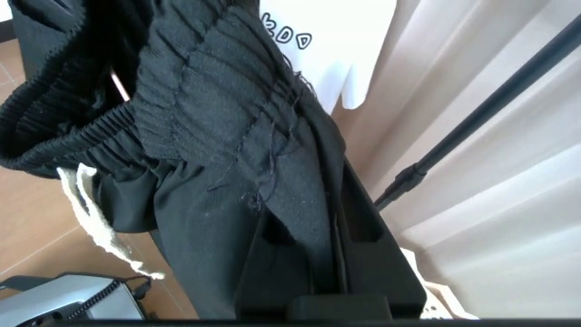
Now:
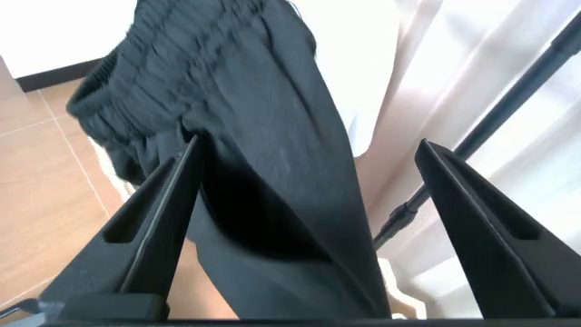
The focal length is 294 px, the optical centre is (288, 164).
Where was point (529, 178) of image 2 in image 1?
[530, 134]
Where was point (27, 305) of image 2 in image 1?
[16, 282]
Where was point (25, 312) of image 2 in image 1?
[13, 289]
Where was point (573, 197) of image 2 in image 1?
[572, 152]
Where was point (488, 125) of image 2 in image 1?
[517, 83]
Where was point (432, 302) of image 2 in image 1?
[420, 252]
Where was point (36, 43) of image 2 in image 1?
out of view
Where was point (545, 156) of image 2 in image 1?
[549, 111]
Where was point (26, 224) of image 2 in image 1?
[1, 199]
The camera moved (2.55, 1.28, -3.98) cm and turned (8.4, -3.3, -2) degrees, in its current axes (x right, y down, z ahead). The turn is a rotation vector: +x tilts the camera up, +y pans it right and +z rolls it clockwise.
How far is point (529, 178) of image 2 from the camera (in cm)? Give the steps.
In image 1: (530, 134)
Lens distortion: small
Without the rotation = (530, 134) rotated by (-8.4, 3.3, 2) degrees = (559, 186)
Disparity in x = 559 − 529 = 30 px
Pixels from centre = 559 − 288 = 271 px
Depth = (focal length × move right − pixels from centre × move ahead) ÷ disparity = (294 × 2.55 − 271 × (-3.98)) ÷ 30 = (749.7 − (-1078.58)) ÷ 30 = 1828.28 ÷ 30 = 60.9 cm
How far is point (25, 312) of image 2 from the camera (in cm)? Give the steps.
In image 1: (13, 289)
Lens distortion: small
Without the rotation = (13, 289) rotated by (-8.4, 3.3, 2) degrees = (20, 325)
Disparity in y = 325 − 312 = 13 px
Pixels from centre = 325 − 164 = 161 px
Depth = (focal length × move down − pixels from centre × move ahead) ÷ disparity = (294 × 1.28 − 161 × (-3.98)) ÷ 13 = (376.32 − (-640.78)) ÷ 13 = 1017.1 ÷ 13 = 78.2 cm
